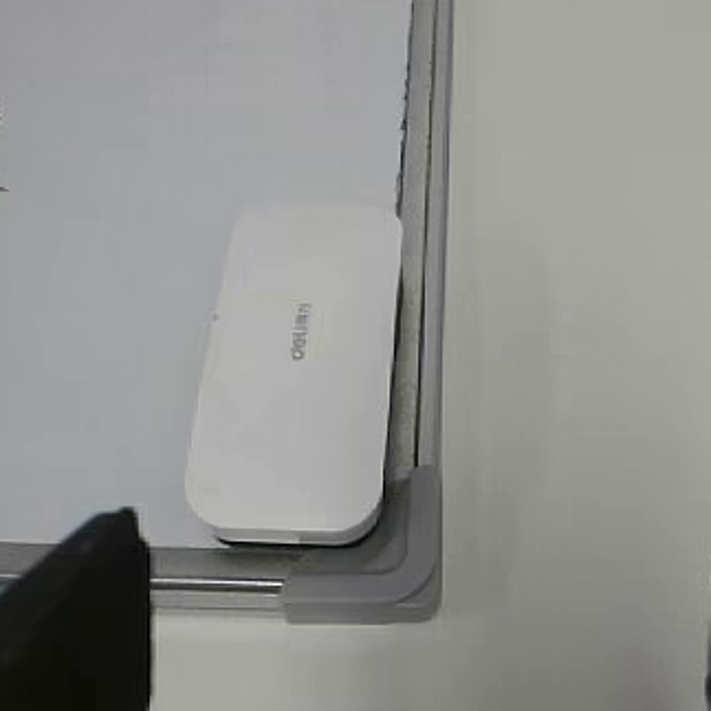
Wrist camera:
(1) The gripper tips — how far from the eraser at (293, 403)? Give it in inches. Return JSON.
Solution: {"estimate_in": 8.9}
